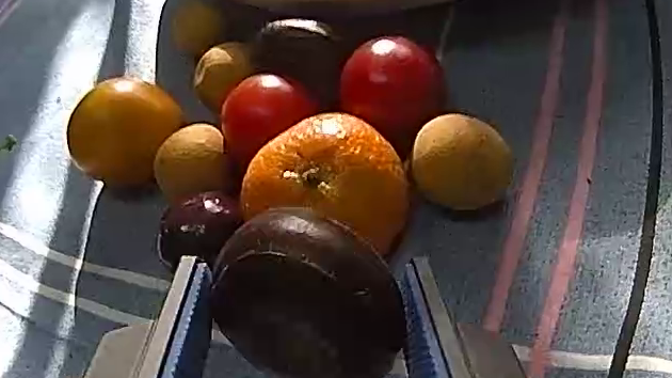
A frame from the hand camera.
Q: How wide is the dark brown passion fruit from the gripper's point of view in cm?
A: 3.8 cm
